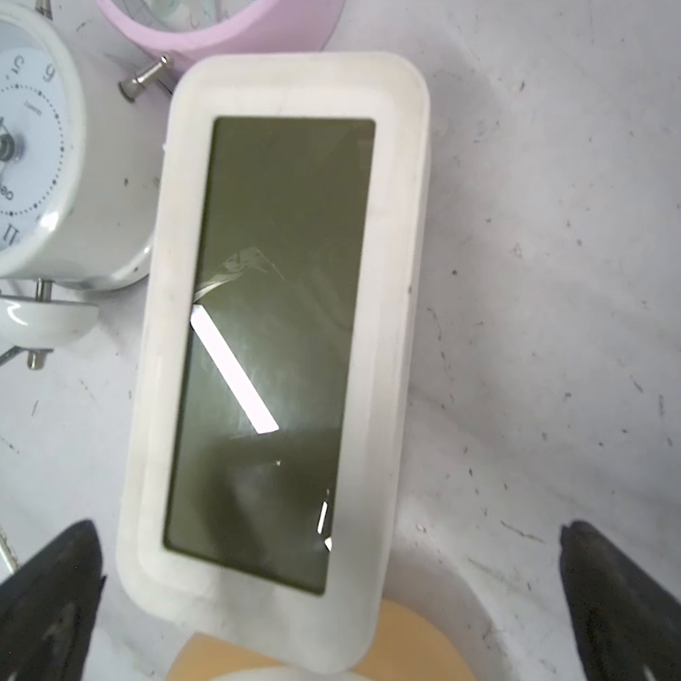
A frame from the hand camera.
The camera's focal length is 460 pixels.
Operator: Quick check: the white digital alarm clock @ column 296, row 175 wider than 5 cm? Reply YES or NO.
Robot: YES
Operator: Give the depth of the white digital alarm clock @ column 296, row 175 relative to the camera.
Robot: 11.5 cm
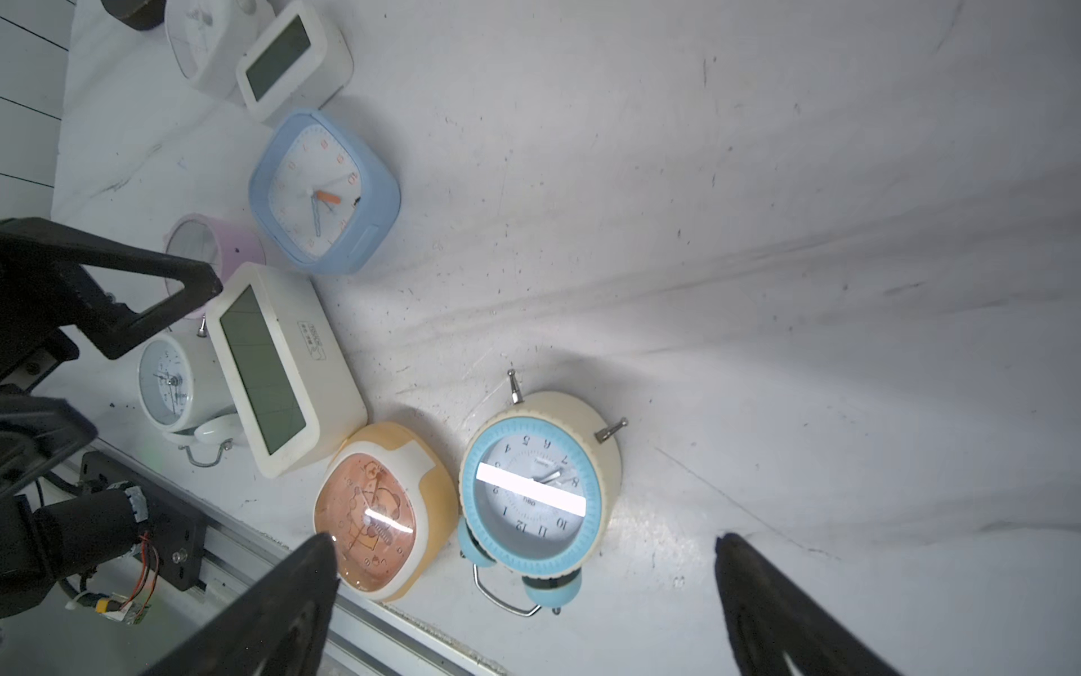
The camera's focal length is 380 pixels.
Operator: Quick check: the white alarm clock @ column 290, row 383 wider than 5.3 cm? Reply YES or NO.
Robot: YES
Operator: Give the depth of the white alarm clock @ column 290, row 383 relative to the camera.
Robot: 26.0 cm
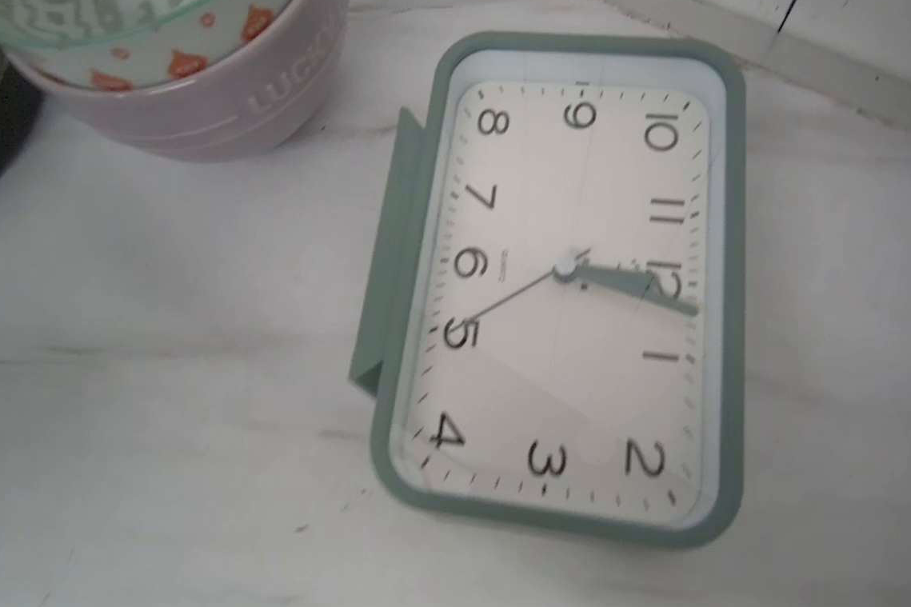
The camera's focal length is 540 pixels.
Operator: Give the depth of the clock @ column 547, row 354 relative to the camera.
Robot: 15.9 cm
